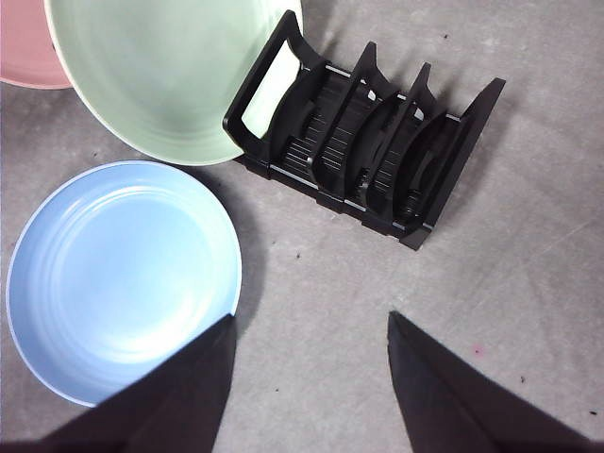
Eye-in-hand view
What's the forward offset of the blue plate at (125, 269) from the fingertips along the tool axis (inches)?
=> 8.9 inches.
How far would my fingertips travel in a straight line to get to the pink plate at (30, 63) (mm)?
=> 375 millimetres.
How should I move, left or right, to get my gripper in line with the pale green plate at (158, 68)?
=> Left.
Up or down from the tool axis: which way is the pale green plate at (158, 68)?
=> Up.
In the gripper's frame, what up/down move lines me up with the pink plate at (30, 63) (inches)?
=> Up: 2.7 inches.
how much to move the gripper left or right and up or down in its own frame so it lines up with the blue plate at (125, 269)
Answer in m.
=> Left: 0.159 metres and down: 0.096 metres.
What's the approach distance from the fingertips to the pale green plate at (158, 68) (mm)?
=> 239 millimetres.
